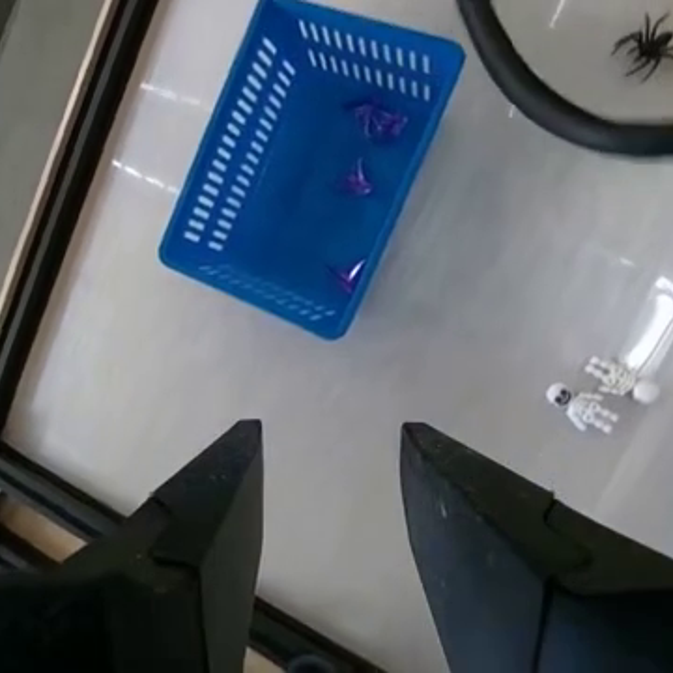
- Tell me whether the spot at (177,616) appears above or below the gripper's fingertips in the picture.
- In the picture, the spot at (177,616) is below the gripper's fingertips.
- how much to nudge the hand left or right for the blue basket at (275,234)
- It comes to 1.3 centimeters to the left.
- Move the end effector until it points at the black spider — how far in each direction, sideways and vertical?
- About 17.9 centimeters to the right and 9.2 centimeters up.
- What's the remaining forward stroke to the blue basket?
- 26.7 centimeters more.
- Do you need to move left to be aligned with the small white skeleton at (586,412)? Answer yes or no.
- no
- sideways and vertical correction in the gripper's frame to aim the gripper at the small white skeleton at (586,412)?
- The alignment correction needed for the small white skeleton at (586,412) in the end effector's frame is 14.6 centimeters to the right and 8.3 centimeters down.
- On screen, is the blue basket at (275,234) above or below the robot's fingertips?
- In the photo, the blue basket at (275,234) is above the robot's fingertips.
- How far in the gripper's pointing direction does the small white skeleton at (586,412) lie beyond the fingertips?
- 18.1 centimeters or so.
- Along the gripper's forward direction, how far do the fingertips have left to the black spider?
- 24.1 centimeters forward.
